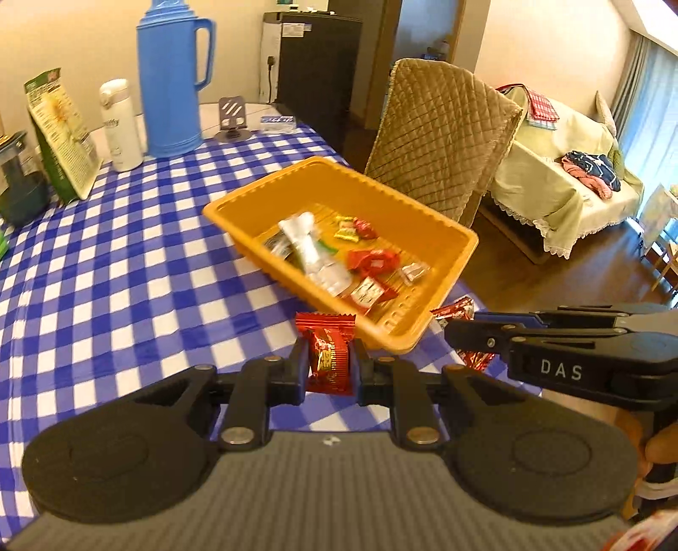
(1) Along the viewing direction, how far away is the red candy at (326, 352), in centimetres? No need to be exact. Write numbers in words.
Solution: Fourteen centimetres
(2) How much farther from the viewer is the quilted chair at (441, 135) than the white bottle at (120, 123), in centimetres? No need to be exact. Write numbers in words.
Solution: Thirty-seven centimetres
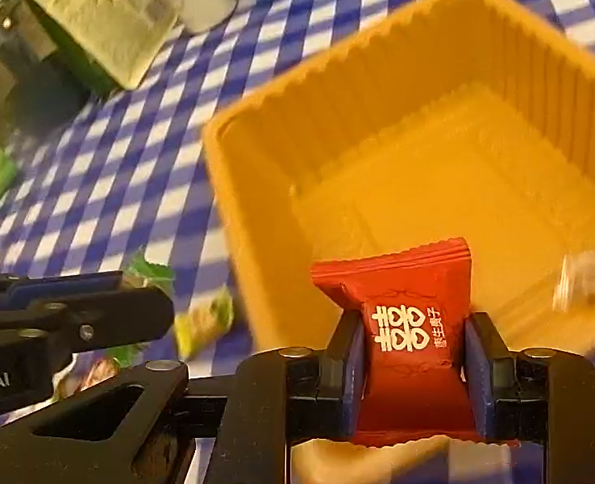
(3) Along the viewing direction, how far away is the small wrapped candy at (592, 280), in centimetres? No need to be exact. Write numbers in words.
Solution: Twenty-six centimetres
